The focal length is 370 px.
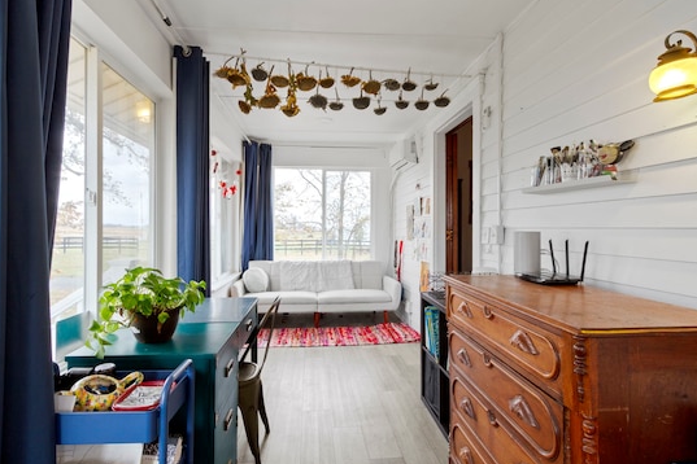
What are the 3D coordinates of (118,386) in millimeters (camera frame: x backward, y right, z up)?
(-1158, -715, -483)

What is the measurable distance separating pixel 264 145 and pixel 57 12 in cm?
432

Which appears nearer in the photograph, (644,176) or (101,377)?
(101,377)

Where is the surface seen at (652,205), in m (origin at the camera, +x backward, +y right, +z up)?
(-1.37, 1.15, 0.10)

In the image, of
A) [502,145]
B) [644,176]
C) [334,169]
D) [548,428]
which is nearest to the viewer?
[548,428]

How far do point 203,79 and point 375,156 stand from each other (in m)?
3.45

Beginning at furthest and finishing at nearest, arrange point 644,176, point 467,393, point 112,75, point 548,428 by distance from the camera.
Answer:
point 112,75
point 467,393
point 644,176
point 548,428

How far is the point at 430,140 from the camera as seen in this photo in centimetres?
402

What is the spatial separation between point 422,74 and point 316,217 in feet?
10.6

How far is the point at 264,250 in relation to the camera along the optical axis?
5.49 metres

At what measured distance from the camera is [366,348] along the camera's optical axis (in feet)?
13.0

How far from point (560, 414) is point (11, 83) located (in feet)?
5.63

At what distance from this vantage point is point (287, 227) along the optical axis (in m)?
5.78

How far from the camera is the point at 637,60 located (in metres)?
1.43

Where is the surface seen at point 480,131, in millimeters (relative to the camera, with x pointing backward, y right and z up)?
(-2785, 1018, 774)

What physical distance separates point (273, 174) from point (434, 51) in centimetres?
352

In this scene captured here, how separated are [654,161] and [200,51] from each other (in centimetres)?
274

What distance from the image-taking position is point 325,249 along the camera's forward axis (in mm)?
5843

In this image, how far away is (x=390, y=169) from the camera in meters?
5.78

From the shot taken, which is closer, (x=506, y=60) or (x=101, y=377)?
(x=101, y=377)

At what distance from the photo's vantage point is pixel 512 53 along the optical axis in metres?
2.35

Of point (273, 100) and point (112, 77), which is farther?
point (273, 100)

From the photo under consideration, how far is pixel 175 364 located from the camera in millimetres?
1358
